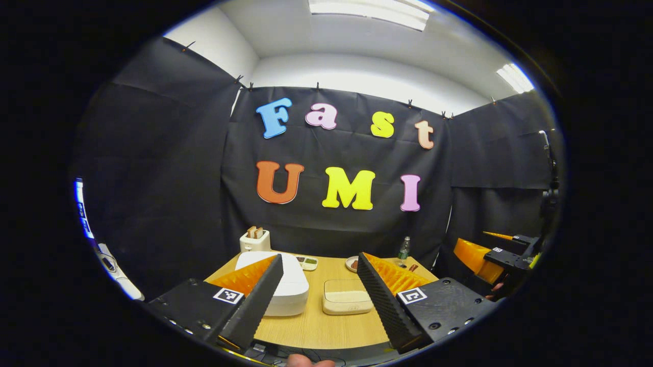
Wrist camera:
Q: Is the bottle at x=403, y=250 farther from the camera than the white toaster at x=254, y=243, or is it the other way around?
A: the bottle
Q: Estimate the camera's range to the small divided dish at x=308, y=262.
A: 82 centimeters
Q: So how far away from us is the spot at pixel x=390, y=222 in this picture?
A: 104 centimeters
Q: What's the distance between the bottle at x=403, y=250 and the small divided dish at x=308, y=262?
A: 55 centimeters
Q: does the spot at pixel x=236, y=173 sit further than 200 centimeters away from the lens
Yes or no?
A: no
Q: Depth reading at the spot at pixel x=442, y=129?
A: 101 centimeters
